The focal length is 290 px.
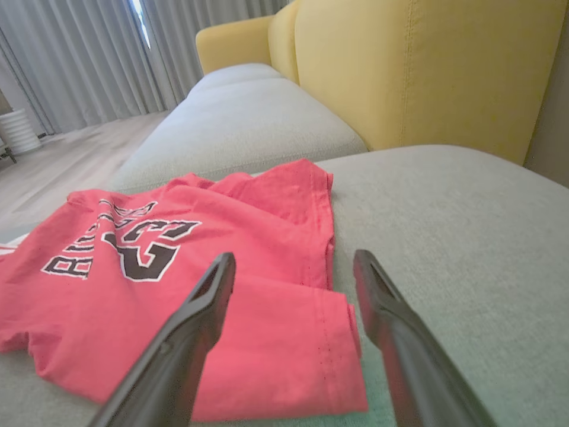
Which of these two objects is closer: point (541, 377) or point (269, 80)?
point (541, 377)

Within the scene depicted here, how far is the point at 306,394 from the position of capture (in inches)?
5.10

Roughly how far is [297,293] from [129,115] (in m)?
3.859

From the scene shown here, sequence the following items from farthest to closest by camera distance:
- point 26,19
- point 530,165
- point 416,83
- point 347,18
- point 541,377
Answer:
point 26,19 → point 347,18 → point 530,165 → point 416,83 → point 541,377

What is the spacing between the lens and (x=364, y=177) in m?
0.346

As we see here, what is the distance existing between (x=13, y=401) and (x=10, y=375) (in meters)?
0.022

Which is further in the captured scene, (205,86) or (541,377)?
(205,86)

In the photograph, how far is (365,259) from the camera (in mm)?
101

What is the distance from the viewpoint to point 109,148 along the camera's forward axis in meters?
2.316

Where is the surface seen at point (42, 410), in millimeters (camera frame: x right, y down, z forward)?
(-135, 109, 150)

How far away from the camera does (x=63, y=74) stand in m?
3.133

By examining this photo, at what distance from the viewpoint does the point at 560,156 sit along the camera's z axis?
0.532 meters

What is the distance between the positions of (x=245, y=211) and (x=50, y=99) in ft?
13.315

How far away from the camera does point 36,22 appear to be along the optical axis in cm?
289.7

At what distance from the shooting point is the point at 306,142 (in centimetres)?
59.5

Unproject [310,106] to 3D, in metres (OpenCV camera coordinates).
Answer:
(0.071, -0.290, 0.818)

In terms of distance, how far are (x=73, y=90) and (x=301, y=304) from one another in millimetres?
4046

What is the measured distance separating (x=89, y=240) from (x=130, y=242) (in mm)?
50

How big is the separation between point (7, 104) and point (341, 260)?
3652 millimetres

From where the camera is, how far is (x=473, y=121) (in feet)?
1.743

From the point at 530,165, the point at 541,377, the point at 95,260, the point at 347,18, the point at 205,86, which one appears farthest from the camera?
the point at 205,86

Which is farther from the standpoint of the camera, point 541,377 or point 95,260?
point 95,260

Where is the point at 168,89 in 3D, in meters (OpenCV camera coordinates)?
(-1.277, -1.359, 3.338)
